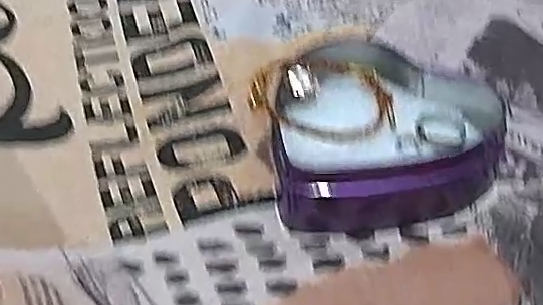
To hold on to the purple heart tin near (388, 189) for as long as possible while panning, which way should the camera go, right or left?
right
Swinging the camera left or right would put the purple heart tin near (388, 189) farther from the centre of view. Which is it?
left
